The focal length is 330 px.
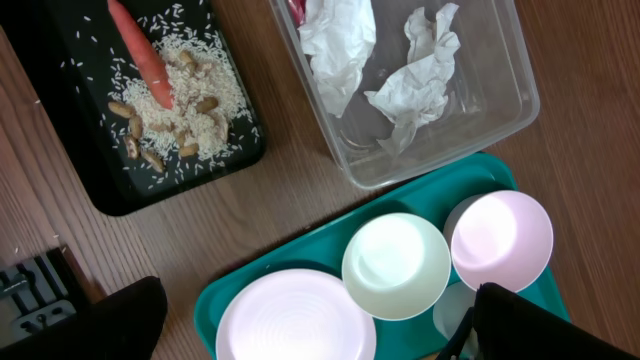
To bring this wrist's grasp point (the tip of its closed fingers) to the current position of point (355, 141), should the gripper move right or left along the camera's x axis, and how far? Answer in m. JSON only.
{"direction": "right", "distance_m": 0.041}

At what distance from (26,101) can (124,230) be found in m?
0.167

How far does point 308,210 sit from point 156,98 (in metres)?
0.201

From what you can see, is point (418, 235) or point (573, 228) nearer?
point (418, 235)

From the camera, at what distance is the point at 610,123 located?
1.339ft

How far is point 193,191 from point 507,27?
1.159ft

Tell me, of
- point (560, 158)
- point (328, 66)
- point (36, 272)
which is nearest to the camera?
point (328, 66)

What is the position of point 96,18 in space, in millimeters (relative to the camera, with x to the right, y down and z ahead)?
(-234, -169, 334)

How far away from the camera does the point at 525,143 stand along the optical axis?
40.1cm

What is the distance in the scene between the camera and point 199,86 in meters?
0.336

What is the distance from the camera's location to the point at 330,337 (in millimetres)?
399

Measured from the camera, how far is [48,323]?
0.343m

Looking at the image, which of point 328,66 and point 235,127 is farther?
point 235,127

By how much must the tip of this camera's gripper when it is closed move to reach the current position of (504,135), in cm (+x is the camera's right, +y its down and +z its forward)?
(16.3, -7.4, 19.1)

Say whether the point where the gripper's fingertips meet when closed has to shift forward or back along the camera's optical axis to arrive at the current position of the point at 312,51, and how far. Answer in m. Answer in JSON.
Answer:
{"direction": "forward", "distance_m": 0.215}

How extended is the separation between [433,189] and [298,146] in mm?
170

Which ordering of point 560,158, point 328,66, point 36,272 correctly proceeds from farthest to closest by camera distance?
point 560,158 → point 36,272 → point 328,66

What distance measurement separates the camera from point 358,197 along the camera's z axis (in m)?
0.388

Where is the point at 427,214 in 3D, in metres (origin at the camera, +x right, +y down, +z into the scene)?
(0.129, 0.041, 0.395)

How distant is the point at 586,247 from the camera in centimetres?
42.5

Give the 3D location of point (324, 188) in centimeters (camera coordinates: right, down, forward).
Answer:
(0.4, 0.9, 38.3)

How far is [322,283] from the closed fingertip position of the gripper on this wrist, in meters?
0.304

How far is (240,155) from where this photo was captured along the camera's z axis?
1.205 feet

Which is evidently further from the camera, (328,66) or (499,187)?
(499,187)

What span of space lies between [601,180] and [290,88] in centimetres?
41.4

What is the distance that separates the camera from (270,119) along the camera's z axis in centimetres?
36.8

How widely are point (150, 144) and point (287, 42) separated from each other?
0.187m
